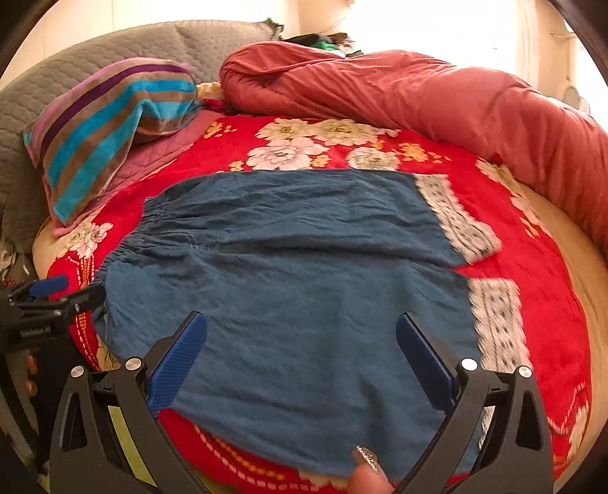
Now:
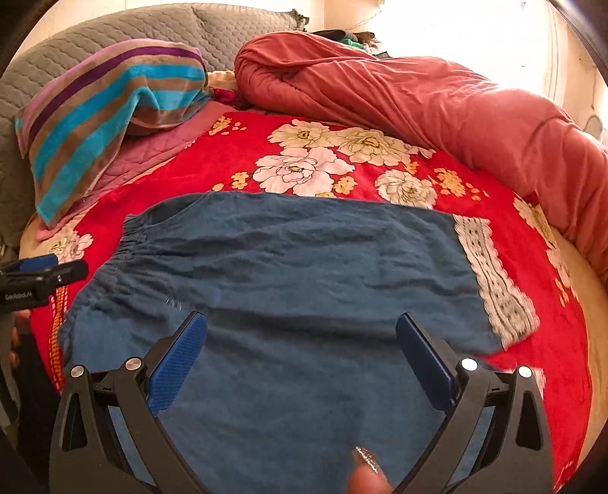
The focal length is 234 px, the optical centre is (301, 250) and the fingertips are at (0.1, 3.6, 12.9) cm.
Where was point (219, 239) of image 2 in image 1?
[225, 201]
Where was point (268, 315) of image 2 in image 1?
[265, 240]
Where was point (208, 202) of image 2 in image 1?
[213, 181]
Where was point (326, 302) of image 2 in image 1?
[307, 229]
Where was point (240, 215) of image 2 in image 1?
[239, 186]
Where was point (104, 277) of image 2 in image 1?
[131, 241]
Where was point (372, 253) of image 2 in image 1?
[343, 202]
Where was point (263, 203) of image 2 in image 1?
[257, 176]
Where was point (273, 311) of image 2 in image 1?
[268, 237]
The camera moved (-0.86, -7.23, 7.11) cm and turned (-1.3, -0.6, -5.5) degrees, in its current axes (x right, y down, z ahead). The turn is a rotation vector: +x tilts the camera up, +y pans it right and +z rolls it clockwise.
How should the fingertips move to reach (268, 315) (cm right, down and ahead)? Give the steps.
In image 1: (265, 240)
Lens distortion: small
Corrected for the turn = (265, 240) rotated by (1.3, 0.6, 5.5) degrees = (269, 231)
Disparity in y = 231 - 315 = -84 px
Pixels from centre = 231 - 250 = -19 px
Depth = (focal length · move down - pixels from centre · move ahead) / disparity = (234 · (-7.23) - (-19) · 7.11) / (-84) = (-1691.82 - (-135.09)) / (-84) = -1556.73 / (-84) = 18.5 cm
Right of the camera ≈ -2.7 cm
Down from the camera ≈ 5.4 cm
From the fingertips = (right, down, depth) - fingertips = (-2.7, 5.4, 18.5) - (0.1, 3.6, 12.9) = (-2.8, 1.8, 5.6) cm
Between the fingers? no
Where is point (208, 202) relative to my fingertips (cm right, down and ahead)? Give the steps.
In image 1: (213, 181)
Lens distortion: too large to triangulate
Estimated depth ≈ 27.4 cm
Right of the camera ≈ -11.8 cm
Down from the camera ≈ -6.0 cm
From the fingertips = (right, down, depth) - fingertips = (-11.8, -6.0, 27.4) - (0.1, 3.6, 12.9) = (-11.9, -9.6, 14.5) cm
Between the fingers? no
